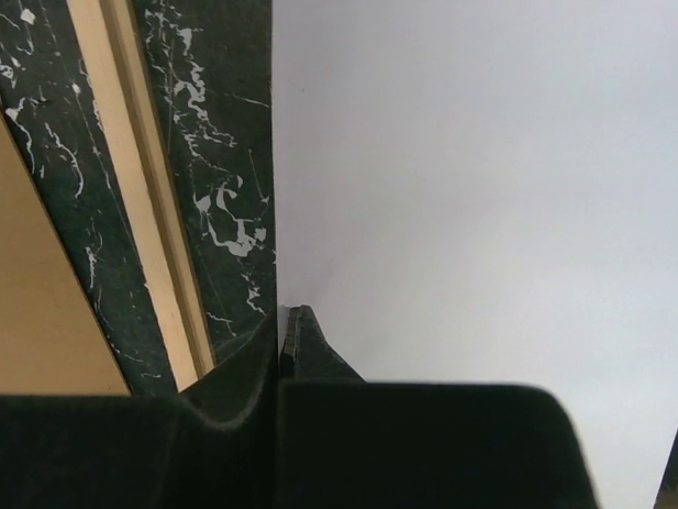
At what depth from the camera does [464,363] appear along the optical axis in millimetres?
260

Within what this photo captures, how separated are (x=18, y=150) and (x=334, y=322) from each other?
0.189 m

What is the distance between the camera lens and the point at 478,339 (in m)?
0.254

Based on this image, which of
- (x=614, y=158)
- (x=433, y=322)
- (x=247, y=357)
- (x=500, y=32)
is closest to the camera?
(x=247, y=357)

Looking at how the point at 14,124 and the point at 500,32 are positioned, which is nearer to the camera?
the point at 500,32

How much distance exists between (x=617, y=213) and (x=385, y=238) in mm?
109

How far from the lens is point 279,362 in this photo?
0.322ft

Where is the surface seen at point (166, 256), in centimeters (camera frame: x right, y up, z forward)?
(-9.2, -0.1, 24.8)

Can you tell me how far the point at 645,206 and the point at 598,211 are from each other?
22 mm

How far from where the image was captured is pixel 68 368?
30.1 cm

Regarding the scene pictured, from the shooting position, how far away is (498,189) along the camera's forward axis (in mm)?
222

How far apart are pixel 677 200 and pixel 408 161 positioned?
128mm

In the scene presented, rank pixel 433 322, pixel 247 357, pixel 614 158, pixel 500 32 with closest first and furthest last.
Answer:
pixel 247 357 < pixel 500 32 < pixel 614 158 < pixel 433 322

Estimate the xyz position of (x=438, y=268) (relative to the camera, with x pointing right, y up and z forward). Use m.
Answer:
(0.049, -0.007, 0.236)

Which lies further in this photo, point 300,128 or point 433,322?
point 433,322

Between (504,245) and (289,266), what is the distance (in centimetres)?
10.4

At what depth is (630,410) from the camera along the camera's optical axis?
0.279 m

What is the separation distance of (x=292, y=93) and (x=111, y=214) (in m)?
0.129

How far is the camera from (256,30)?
0.213 meters

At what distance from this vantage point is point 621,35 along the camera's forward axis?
0.197 meters

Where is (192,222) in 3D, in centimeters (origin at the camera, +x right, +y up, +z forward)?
(-8.0, 1.7, 25.6)

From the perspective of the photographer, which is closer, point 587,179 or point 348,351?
point 587,179

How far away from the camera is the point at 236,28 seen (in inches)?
8.40
